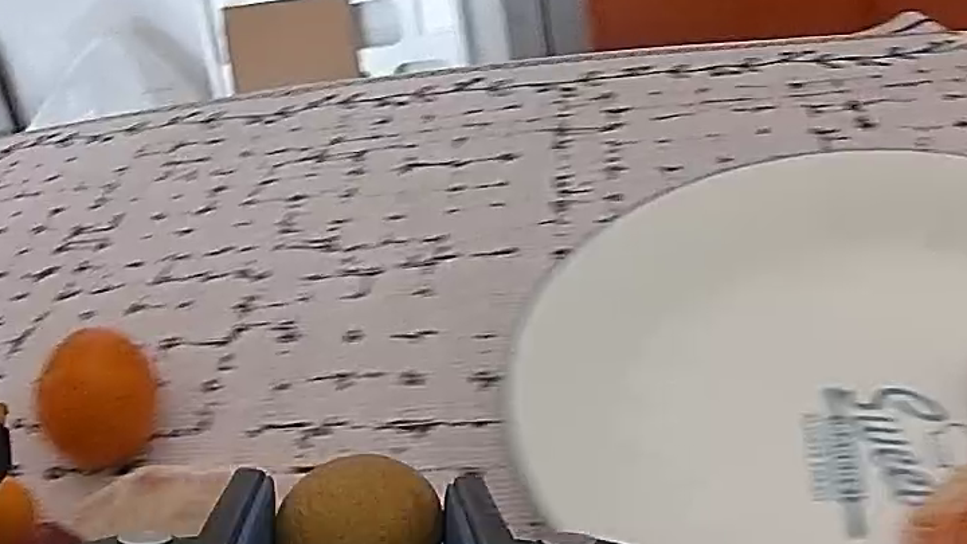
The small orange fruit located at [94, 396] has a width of 4.0 centimeters.
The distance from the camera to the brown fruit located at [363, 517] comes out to 12.5 centimeters.
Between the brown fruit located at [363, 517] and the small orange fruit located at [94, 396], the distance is 18.0 centimeters.
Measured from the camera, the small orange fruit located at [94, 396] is 28.6 centimeters away.
